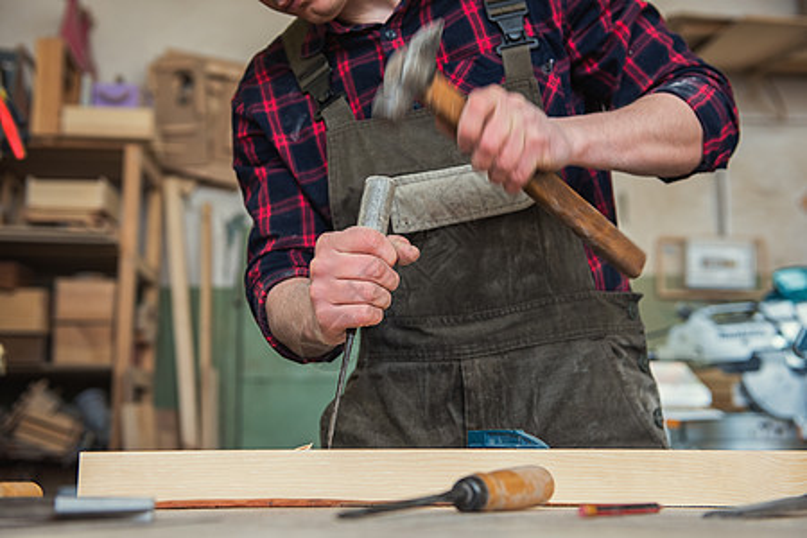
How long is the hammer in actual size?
1.0 feet
